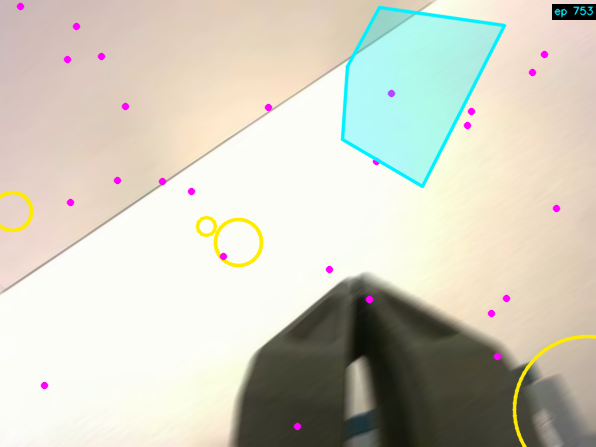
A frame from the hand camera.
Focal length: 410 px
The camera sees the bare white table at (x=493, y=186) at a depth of 14.9 inches.
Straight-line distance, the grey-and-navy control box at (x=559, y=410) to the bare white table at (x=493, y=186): 8.7 inches.
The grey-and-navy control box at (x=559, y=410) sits 8.4 inches from the camera.
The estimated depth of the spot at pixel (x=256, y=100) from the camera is 18.3 inches.
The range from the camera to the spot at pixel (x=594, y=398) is 10.9 inches.
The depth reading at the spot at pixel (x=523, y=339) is 12.0 inches.
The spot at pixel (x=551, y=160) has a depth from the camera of 14.9 inches.
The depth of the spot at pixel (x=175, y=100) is 16.0 inches.
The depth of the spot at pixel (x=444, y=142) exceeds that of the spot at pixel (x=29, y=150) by 2.4 inches.
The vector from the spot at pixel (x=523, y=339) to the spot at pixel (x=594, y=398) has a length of 2.4 inches.
